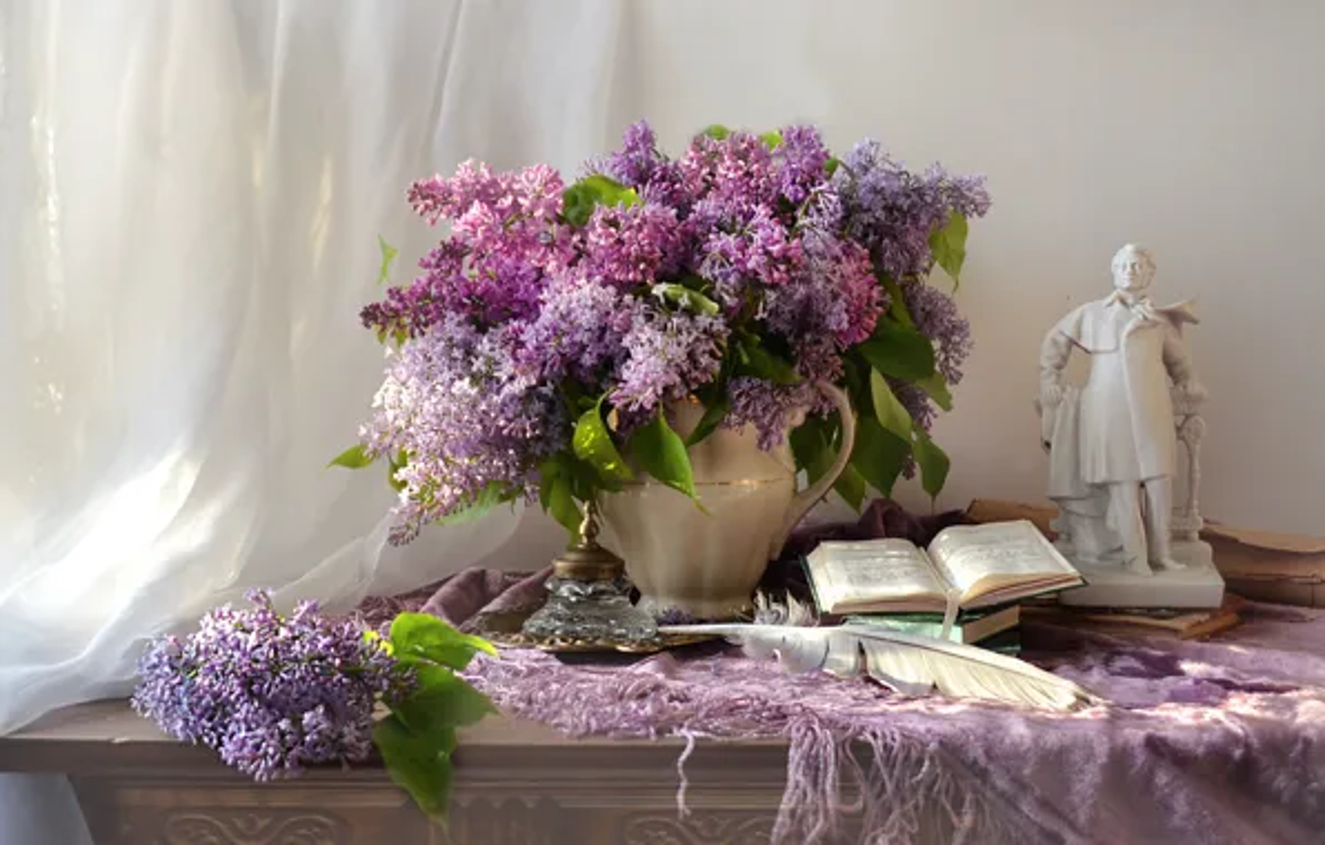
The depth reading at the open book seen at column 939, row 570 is 4.7 feet.
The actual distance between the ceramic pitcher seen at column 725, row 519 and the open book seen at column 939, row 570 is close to 0.5 feet.
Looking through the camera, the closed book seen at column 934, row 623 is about 4.4 feet away.
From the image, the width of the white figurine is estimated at 0.3 feet.
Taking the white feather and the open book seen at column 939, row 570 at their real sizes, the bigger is the white feather.
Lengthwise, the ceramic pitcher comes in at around 0.7 feet.
